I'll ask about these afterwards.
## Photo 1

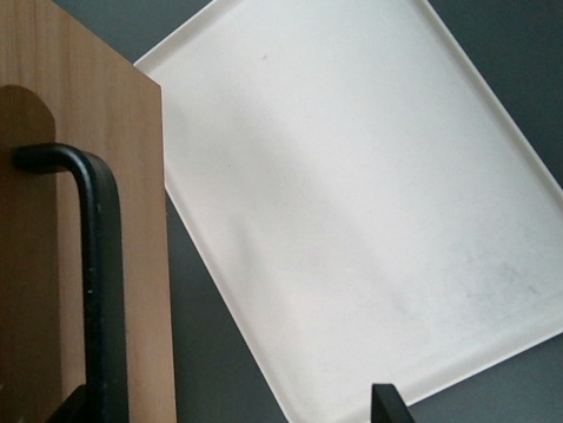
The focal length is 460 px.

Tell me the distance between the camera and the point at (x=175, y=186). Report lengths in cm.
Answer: Roughly 42.1 centimeters from the viewpoint.
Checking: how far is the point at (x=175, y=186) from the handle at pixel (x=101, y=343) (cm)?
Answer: 30.5 centimeters
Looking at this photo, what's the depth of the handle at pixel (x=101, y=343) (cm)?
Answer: It's 12.6 centimeters away.
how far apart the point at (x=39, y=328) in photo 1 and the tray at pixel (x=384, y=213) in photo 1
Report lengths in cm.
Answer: Roughly 28.2 centimeters.
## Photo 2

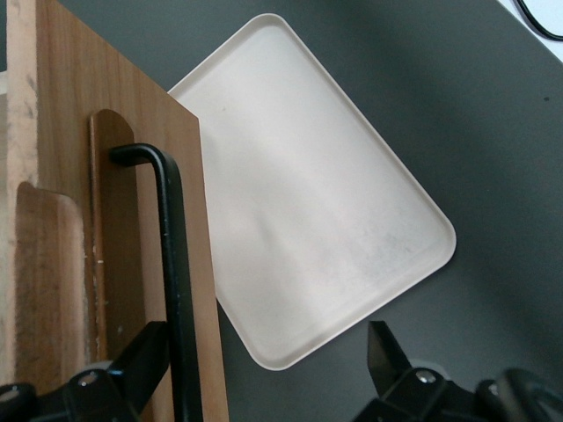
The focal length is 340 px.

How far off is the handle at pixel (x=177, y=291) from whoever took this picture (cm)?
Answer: Depth: 14.3 centimeters.
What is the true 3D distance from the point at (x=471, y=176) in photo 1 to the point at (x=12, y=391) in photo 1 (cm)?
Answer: Somewhere around 33.2 centimeters.
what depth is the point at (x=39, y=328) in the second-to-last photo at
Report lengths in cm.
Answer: Roughly 14.5 centimeters from the viewpoint.
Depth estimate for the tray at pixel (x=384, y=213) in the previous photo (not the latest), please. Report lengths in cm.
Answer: Depth: 37.2 centimeters.
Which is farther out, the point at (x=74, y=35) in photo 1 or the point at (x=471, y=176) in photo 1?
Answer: Probably the point at (x=471, y=176) in photo 1.
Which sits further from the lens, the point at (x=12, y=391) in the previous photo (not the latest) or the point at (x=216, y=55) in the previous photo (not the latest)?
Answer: Probably the point at (x=216, y=55) in the previous photo (not the latest).
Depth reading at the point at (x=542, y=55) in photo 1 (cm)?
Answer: The depth is 35.2 centimeters.
